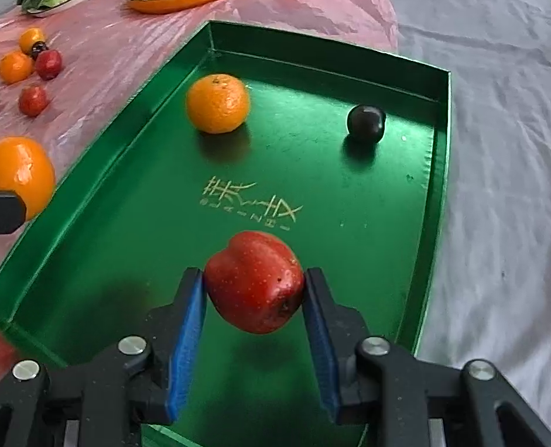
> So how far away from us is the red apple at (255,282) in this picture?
10.8 cm
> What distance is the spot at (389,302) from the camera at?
18.8 cm
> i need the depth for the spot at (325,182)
22.9 cm
